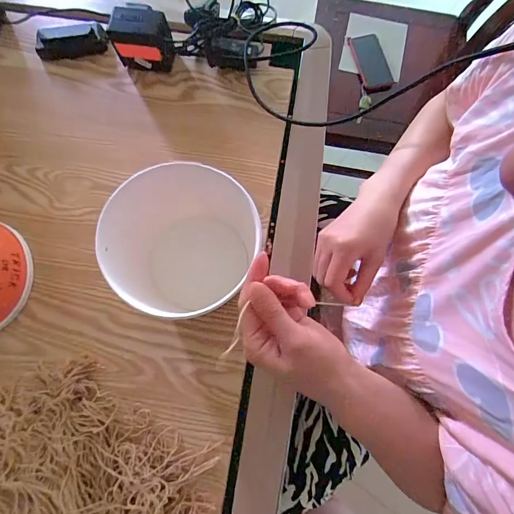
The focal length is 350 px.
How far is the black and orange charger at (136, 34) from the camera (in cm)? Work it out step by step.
Edges: (140, 4), (140, 70)
True span ~ 9.6 cm
Span in pixels = 70 - 4 = 66 px
Distance = focal length * true span / span in pixels = 350 * 9.6 / 66 = 50.9 cm
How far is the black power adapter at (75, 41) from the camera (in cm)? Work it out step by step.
Edges: (34, 47), (108, 38)
True span ~ 11.8 cm
Span in pixels = sqrt((108 - 34)**2 + (47 - 38)**2) = 75 px
Distance = focal length * true span / span in pixels = 350 * 11.8 / 75 = 55.1 cm
